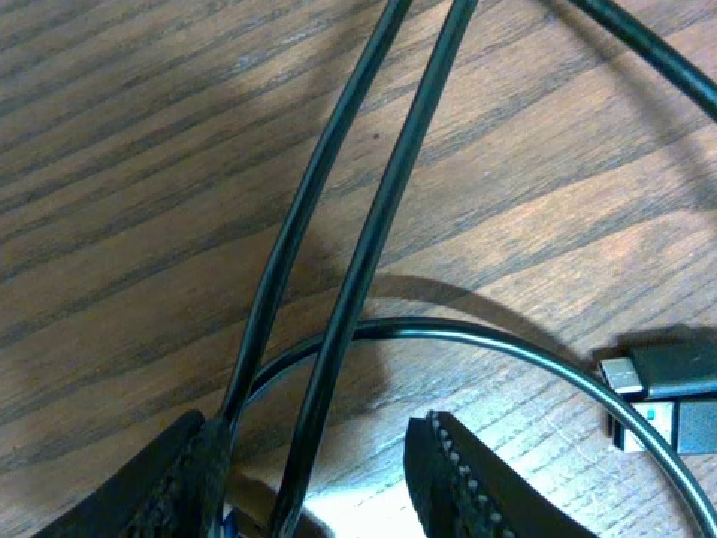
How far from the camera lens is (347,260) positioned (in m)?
0.112

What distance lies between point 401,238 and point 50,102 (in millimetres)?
84

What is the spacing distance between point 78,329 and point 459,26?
0.357ft

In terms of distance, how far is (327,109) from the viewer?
112 mm

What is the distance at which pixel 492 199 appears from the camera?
11.9 centimetres

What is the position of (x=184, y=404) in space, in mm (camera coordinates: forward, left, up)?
(105, 39, -30)

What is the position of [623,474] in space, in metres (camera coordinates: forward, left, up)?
(0.124, -0.065, -0.051)

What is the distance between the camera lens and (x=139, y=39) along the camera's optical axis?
0.341 ft

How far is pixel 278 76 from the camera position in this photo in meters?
0.109

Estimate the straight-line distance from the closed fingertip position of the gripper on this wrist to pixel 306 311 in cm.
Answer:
2.9

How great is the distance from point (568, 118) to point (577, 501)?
0.093 m

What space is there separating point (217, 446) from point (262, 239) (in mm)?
47

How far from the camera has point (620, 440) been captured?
0.121 metres

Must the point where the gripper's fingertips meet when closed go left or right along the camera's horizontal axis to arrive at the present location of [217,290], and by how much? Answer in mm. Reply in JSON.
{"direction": "left", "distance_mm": 23}

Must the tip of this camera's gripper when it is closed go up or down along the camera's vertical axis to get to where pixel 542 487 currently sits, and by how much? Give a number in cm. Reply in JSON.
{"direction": "down", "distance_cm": 1.9}

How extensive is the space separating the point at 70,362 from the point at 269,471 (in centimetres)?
5.0

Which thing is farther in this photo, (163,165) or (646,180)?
(646,180)

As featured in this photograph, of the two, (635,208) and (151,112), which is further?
(635,208)

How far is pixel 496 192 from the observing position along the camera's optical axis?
4.68 inches

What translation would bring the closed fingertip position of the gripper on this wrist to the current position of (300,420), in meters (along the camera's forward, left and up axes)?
(0.010, 0.004, 0.001)

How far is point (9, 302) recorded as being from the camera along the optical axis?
99mm

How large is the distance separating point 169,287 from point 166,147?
0.103ft

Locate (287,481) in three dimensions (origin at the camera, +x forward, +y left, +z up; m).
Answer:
(0.104, 0.016, -0.046)

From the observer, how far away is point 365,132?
0.371 feet
